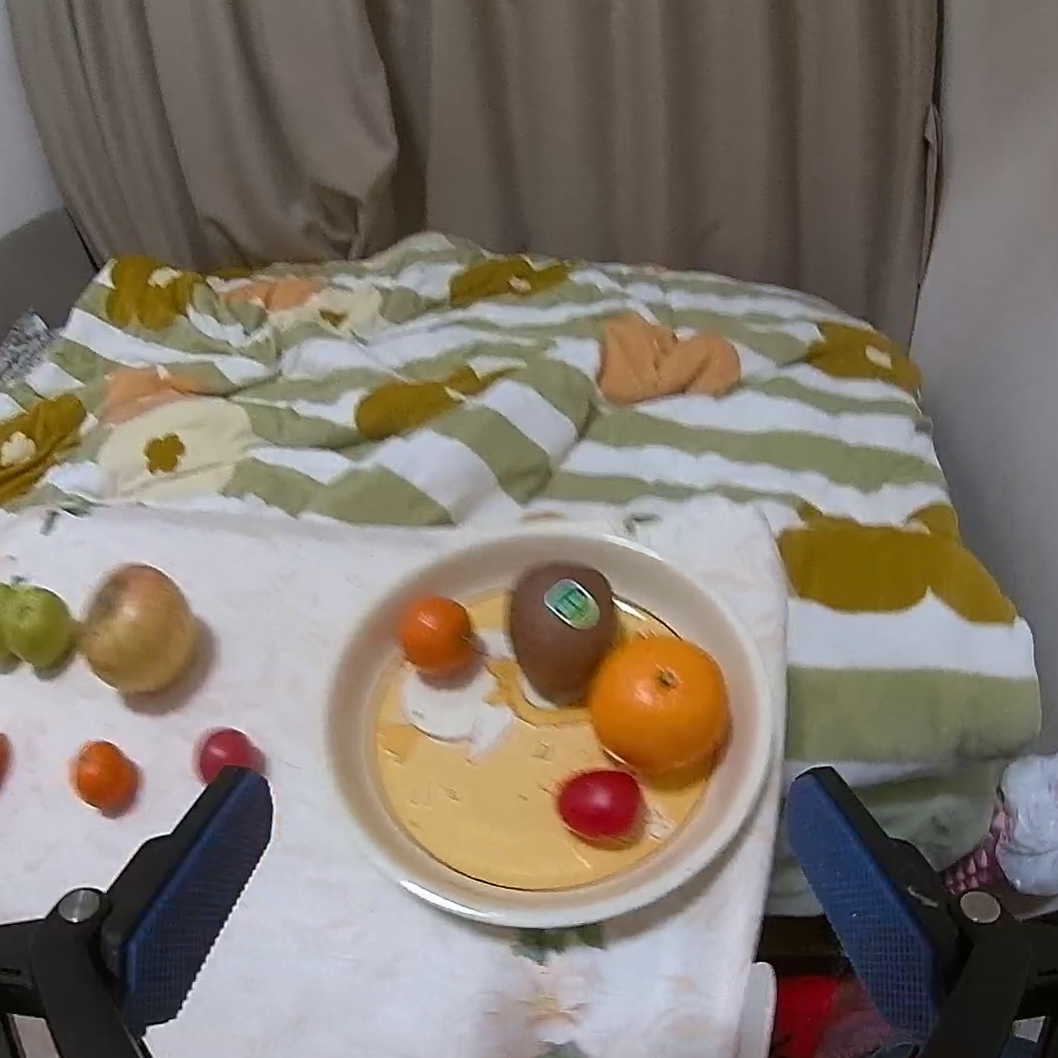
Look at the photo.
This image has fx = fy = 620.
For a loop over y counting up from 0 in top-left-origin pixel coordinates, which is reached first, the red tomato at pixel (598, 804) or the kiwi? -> The kiwi
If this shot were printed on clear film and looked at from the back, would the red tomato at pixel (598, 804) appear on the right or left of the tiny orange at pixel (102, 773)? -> Left
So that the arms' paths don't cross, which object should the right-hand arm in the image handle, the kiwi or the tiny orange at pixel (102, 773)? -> The kiwi
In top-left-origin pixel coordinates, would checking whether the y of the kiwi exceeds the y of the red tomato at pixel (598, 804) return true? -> No
